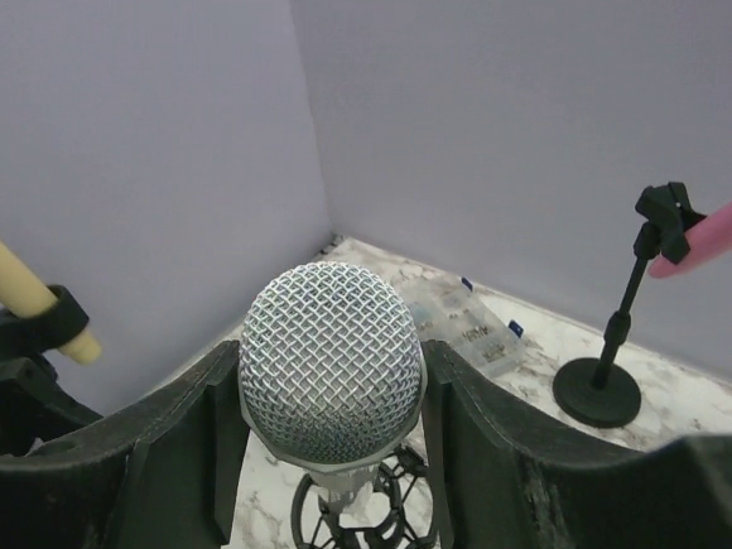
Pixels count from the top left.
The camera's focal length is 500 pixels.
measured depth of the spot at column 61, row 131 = 56.6 cm
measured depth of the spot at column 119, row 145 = 62.7 cm
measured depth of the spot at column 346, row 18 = 73.0 cm
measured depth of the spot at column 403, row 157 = 81.7 cm
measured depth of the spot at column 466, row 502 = 9.2 cm
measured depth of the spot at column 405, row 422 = 11.8 cm
